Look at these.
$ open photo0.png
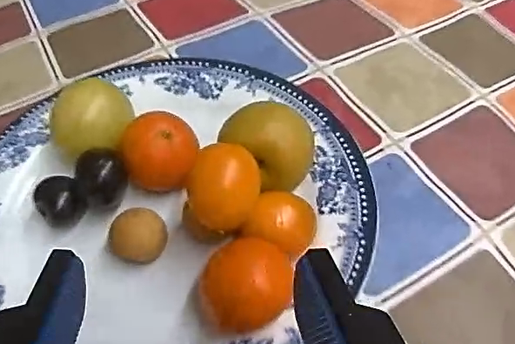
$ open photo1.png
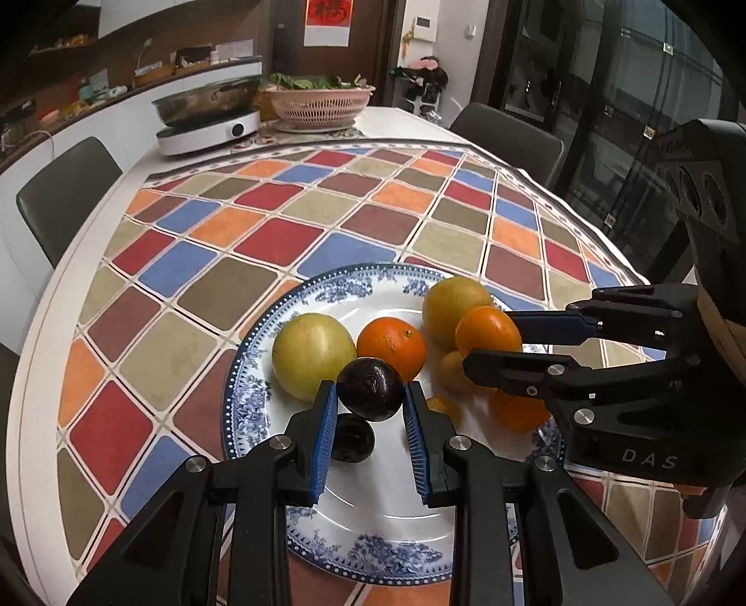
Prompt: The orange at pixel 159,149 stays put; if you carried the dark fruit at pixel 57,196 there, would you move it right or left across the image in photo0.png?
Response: Right.

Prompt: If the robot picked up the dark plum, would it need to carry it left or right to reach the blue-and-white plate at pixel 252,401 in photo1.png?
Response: Left.

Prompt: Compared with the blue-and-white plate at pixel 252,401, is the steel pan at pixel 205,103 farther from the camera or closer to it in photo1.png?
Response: Farther.

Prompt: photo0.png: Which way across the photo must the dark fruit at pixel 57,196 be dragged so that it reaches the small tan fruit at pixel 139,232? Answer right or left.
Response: Right.

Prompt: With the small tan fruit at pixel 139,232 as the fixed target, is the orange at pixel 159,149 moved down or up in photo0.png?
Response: Down.

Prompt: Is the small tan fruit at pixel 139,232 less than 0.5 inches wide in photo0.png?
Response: Nope.

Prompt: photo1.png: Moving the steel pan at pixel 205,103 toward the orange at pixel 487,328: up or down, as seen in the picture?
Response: Down.

